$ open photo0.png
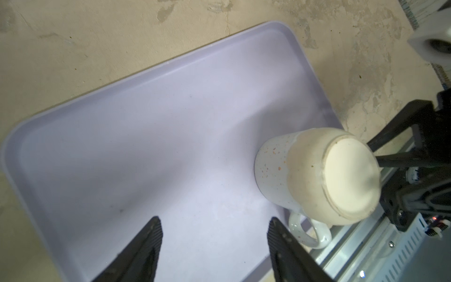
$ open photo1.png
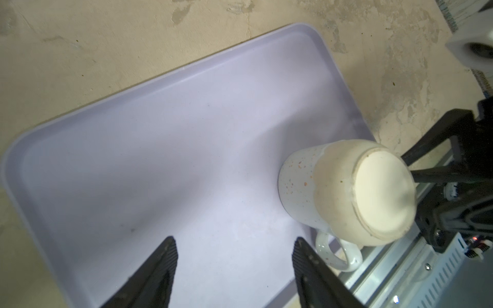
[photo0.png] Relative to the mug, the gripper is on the left.
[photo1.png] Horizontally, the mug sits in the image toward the right.
